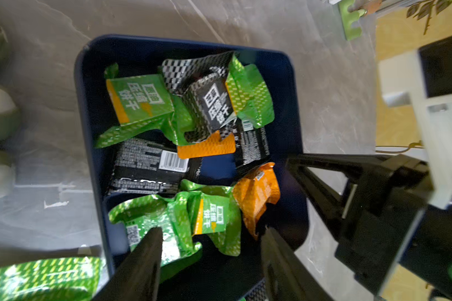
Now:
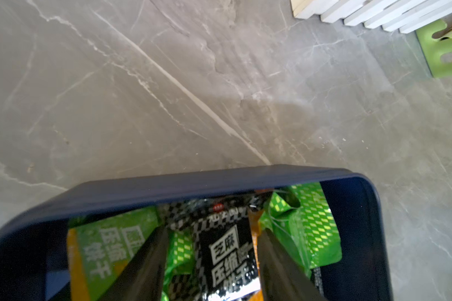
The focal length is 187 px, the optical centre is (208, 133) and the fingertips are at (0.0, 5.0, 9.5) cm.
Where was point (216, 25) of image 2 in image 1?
out of view
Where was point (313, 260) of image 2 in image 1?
[259, 119]
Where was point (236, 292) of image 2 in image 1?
[225, 121]
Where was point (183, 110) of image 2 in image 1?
[189, 15]
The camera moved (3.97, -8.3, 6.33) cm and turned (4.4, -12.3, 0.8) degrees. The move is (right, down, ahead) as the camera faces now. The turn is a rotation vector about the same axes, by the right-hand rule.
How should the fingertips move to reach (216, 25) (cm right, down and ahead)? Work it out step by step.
In image 1: out of view, so can't triangulate
Estimated depth ~ 15.3 cm
Right of the camera ~ 0.6 cm
Down from the camera ~ -8.3 cm
From the fingertips = (right, down, depth) - fingertips = (0.6, -8.3, 15.3) - (0.0, 5.0, 9.5) = (0.6, -13.3, 5.8) cm
Is that point where the fingertips would close? no
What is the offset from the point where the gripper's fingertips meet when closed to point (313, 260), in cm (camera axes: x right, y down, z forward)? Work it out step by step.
In image 1: (259, 119)
Lens distortion: small
Corrected for the turn = (259, 119) rotated by (-4.4, 12.3, -0.8) degrees = (305, 132)
Parallax in y = 132 - 260 = -128 px
Pixels from centre = 132 - 133 = -1 px
Depth = (focal length * move down - pixels from centre * move ahead) / parallax = (187 * (-8.3) - (-1) * 6.33) / (-128) = (-1552.1 - (-6.33)) / (-128) = -1545.77 / (-128) = 12.1 cm
Right of the camera ~ 6.9 cm
Down from the camera ~ 7.8 cm
From the fingertips = (right, down, depth) - fingertips = (6.9, 7.8, 12.1) - (0.0, 5.0, 9.5) = (6.9, 2.8, 2.6) cm
Is that point where the fingertips would close? no
